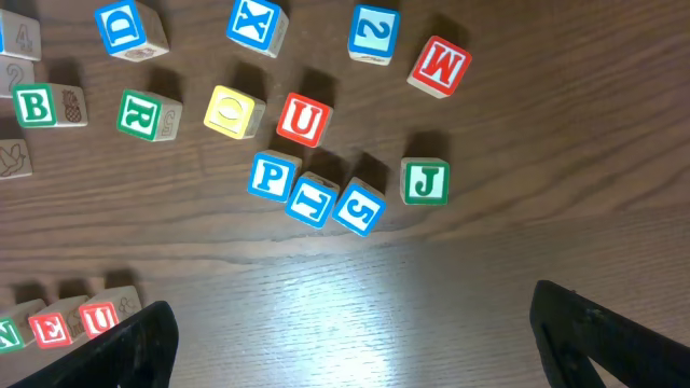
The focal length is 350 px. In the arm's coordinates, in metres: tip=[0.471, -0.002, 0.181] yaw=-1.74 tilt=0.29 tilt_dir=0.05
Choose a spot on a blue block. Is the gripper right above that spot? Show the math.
Blue block: pixel (360, 208)
Where the gripper would land: (356, 209)
Gap right in the picture ≈ 0.002 m
Gap up in the picture ≈ 0.001 m
Picture right, in the arm's axes = (cos(yaw), sin(yaw)) = (cos(-1.74), sin(-1.74)) = (-0.168, -0.986)
Picture up, in the arm's axes = (-sin(yaw), cos(yaw)) = (0.986, -0.168)
Move = gap right × picture right + gap up × picture up = 0.002 × (-0.168, -0.986) + 0.001 × (0.986, -0.168) = (0.001, -0.002) m
New position = tip + move = (0.471, -0.002) + (0.001, -0.002) = (0.472, -0.004) m
Distance to move = √(0.001² + (-0.002)²) = 0.002 m
Lined up (within 0.02 m)? 0.002 < 0.02, so yes
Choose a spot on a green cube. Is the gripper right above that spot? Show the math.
Green cube: pixel (425, 171)
Where the gripper would land: (356, 209)
Gap right in the picture ≈ 0.047 m
Gap up in the picture ≈ 0.028 m
Picture right, in the arm's axes = (cos(yaw), sin(yaw)) = (cos(-1.74), sin(-1.74)) = (-0.168, -0.986)
Picture up, in the arm's axes = (-sin(yaw), cos(yaw)) = (0.986, -0.168)
Move = gap right × picture right + gap up × picture up = 0.047 × (-0.168, -0.986) + 0.028 × (0.986, -0.168) = (0.020, -0.051) m
New position = tip + move = (0.471, -0.002) + (0.020, -0.051) = (0.491, -0.053) m
Distance to move = √(0.020² + (-0.051)²) = 0.055 m
Lined up (within 0.02 m)? 0.055 ≥ 0.02, so no
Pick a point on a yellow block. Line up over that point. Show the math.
Yellow block: pixel (231, 107)
Where the gripper would land: (356, 209)
Gap right in the picture ≈ -0.088 m
Gap up in the picture ≈ 0.071 m
Picture right, in the arm's axes = (cos(yaw), sin(yaw)) = (cos(-1.74), sin(-1.74)) = (-0.168, -0.986)
Picture up, in the arm's axes = (-sin(yaw), cos(yaw)) = (0.986, -0.168)
Move = gap right × picture right + gap up × picture up = -0.088 × (-0.168, -0.986) + 0.071 × (0.986, -0.168) = (0.085, 0.075) m
New position = tip + move = (0.471, -0.002) + (0.085, 0.075) = (0.556, 0.073) m
Distance to move = √(0.085² + 0.075²) = 0.113 m
Lined up before the move (within 0.02 m)? 0.113 ≥ 0.02, so no
